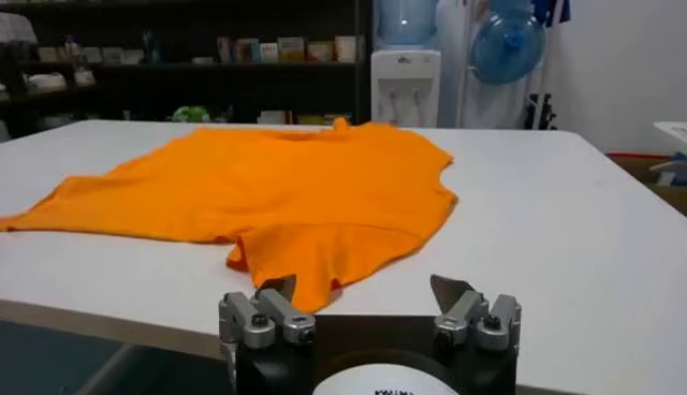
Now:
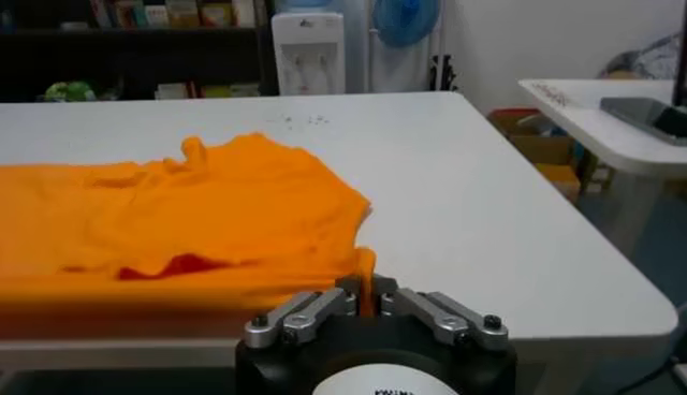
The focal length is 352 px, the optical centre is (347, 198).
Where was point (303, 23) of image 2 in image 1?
[401, 59]
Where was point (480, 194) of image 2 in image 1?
[620, 242]
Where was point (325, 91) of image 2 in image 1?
[416, 125]
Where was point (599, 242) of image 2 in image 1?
out of view
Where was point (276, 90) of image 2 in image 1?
[366, 122]
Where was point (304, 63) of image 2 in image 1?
[398, 97]
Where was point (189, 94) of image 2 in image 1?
[286, 121]
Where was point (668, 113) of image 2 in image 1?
out of view
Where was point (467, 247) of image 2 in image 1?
[615, 298]
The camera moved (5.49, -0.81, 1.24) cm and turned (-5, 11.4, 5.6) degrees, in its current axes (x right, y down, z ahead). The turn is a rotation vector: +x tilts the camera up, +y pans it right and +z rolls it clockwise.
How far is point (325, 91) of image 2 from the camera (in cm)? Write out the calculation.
Match in image 1: (416, 125)
Lens distortion: small
Corrected for the turn = (416, 125) rotated by (5, -11.4, -5.6) degrees = (337, 91)
Disparity in x = 337 - 325 = 12 px
Pixels from centre = 337 - 347 = -10 px
Depth = (focal length * move right - pixels from centre * move ahead) / disparity = (352 * 5.49 - (-10) * 1.24) / 12 = (1932.48 - (-12.4)) / 12 = 1944.88 / 12 = 162.1 cm
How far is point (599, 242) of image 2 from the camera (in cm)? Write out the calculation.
Match in image 1: out of view, so can't triangulate
Depth: about 31.0 cm
